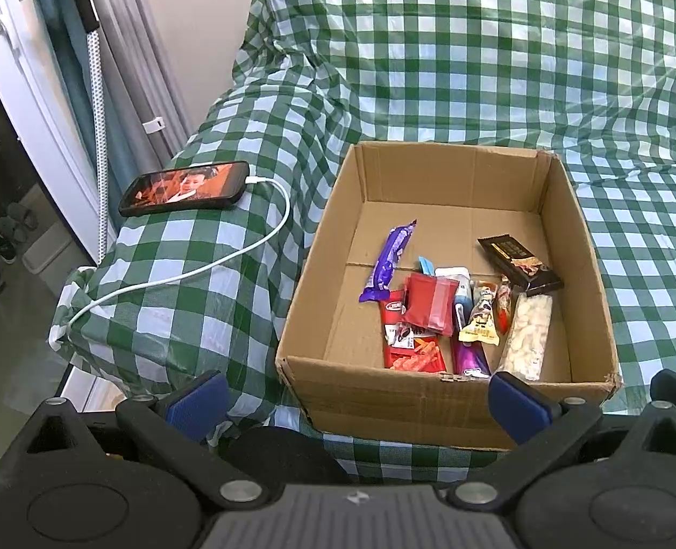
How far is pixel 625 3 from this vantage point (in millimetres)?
505

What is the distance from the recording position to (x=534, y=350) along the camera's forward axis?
1.159 feet

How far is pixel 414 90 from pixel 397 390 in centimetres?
62.5

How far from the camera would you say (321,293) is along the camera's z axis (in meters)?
0.415

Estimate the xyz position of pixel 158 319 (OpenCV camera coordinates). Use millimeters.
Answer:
(-159, 39, 327)

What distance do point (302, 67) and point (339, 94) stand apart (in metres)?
0.093

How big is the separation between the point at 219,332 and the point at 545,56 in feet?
2.447

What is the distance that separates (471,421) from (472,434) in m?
0.028

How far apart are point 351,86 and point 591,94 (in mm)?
491

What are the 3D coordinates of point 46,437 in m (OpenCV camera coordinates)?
(-0.071, 0.039, 0.072)

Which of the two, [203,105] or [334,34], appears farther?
[203,105]

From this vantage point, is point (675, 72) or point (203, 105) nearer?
point (675, 72)

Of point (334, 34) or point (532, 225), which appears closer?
point (532, 225)

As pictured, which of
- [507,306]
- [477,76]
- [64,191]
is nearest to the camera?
[507,306]

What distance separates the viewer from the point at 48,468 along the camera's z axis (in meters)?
0.054

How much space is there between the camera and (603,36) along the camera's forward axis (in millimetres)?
560

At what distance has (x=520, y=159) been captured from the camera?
47.3cm

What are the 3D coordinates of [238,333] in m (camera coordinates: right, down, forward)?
(-0.096, 0.057, 0.375)

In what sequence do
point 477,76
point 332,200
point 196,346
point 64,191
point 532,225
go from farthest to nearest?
point 64,191 > point 477,76 > point 532,225 > point 332,200 > point 196,346

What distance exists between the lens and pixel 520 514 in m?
0.049

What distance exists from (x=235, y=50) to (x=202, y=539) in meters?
1.096

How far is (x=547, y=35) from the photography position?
23.38 inches

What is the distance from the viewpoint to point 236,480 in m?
0.062
